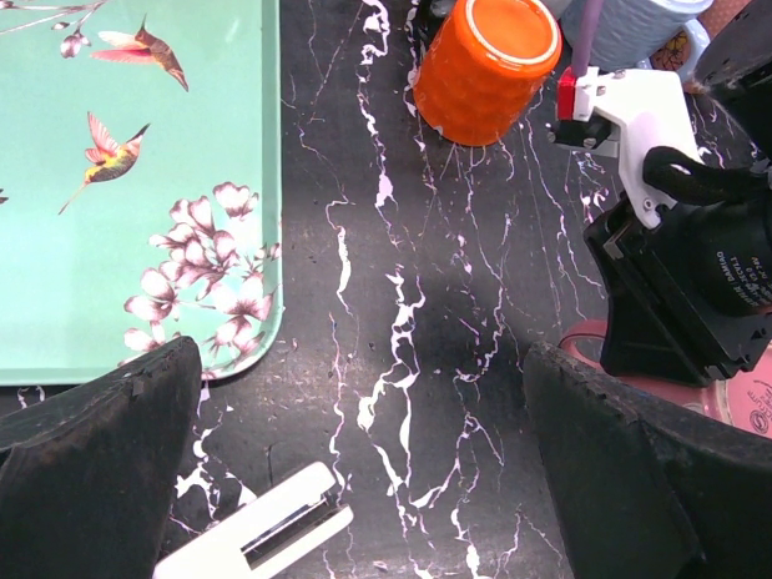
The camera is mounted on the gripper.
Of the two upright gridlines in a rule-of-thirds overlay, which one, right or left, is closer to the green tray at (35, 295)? left
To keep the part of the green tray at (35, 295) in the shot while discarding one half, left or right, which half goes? right
